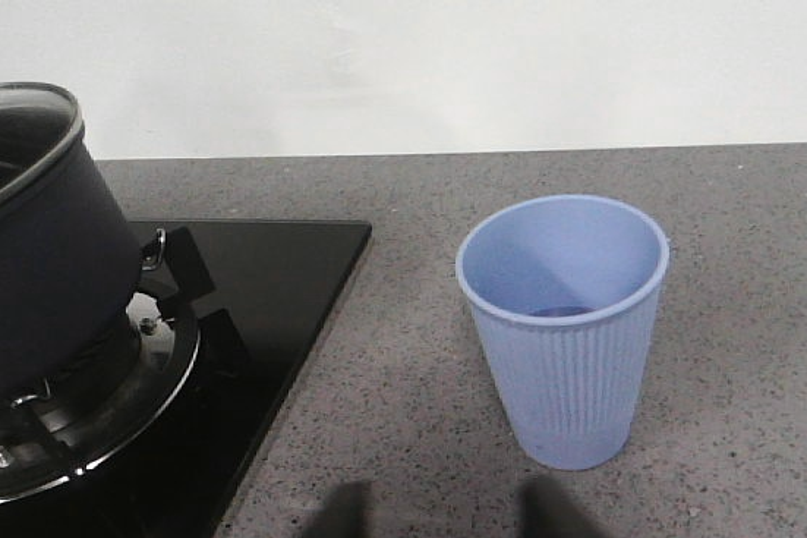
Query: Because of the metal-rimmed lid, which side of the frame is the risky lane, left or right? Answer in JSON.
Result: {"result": "left"}
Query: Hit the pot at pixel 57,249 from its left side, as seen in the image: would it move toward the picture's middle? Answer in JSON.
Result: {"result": "yes"}
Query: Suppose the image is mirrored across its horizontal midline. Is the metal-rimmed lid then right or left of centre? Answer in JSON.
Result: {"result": "left"}
